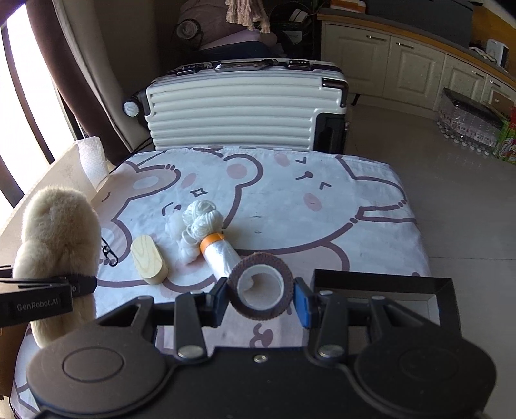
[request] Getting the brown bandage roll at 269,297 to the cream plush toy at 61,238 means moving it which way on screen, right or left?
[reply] left
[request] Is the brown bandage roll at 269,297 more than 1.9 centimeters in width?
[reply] yes
